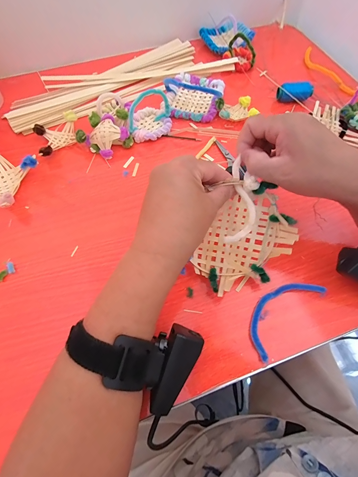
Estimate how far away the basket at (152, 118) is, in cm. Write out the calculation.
Endpoints: (151, 88), (151, 140)
Real span ≈ 7.9 cm
Span in the image = 140 - 88 = 52 px
Focal length ≈ 240 px
Depth = focal length × real span / span in the image = 240 × 7.9 / 52 = 36.5 cm
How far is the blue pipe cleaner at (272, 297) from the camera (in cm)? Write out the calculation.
Endpoints: (323, 286), (261, 360)
Real span ≈ 10.5 cm
Span in the image = √((323 - 261)² + (360 - 286)²) = 97 px
Depth = focal length × real span / span in the image = 240 × 10.5 / 97 = 26.0 cm
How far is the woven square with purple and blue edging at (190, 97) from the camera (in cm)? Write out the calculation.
Endpoints: (163, 84), (224, 84)
Real span ≈ 10.0 cm
Span in the image = 224 - 163 = 61 px
Depth = focal length × real span / span in the image = 240 × 10.0 / 61 = 39.3 cm
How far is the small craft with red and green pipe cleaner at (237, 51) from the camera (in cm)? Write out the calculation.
Endpoints: (229, 42), (254, 64)
Real span ≈ 6.1 cm
Span in the image = √((254 - 229)² + (64 - 42)²) = 33 px
Depth = focal length × real span / span in the image = 240 × 6.1 / 33 = 44.4 cm
